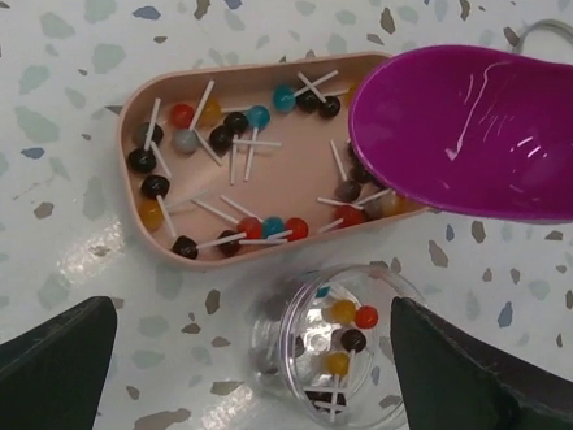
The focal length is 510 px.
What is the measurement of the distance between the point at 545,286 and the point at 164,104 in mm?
292

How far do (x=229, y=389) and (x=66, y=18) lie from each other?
229mm

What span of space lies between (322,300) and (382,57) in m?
0.15

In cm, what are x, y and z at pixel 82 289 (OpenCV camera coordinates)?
(-10.7, 3.9, 26.2)

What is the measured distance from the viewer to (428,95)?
0.560ft

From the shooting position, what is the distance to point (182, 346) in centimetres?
27.4

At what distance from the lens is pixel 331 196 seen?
0.32 metres

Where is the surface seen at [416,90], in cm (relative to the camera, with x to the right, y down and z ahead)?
(4.2, -4.1, 16.7)

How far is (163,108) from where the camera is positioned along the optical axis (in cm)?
27.8

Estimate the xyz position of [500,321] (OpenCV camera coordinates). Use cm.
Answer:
(14.7, 7.3, 34.8)

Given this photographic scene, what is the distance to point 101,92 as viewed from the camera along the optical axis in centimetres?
28.6

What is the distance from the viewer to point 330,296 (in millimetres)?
307

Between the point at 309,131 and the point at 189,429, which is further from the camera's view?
the point at 309,131

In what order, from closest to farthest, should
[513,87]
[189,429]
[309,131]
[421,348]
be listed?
1. [421,348]
2. [513,87]
3. [189,429]
4. [309,131]

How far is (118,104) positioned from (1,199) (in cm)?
8.1

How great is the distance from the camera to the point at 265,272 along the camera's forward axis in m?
0.30

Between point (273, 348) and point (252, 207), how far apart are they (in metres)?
0.08

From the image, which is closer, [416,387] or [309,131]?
[416,387]

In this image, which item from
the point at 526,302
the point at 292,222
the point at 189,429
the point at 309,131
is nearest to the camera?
the point at 189,429

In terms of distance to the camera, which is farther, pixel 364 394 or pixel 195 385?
pixel 364 394

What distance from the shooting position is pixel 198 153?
292mm

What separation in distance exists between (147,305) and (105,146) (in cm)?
9.2

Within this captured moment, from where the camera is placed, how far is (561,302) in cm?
36.9
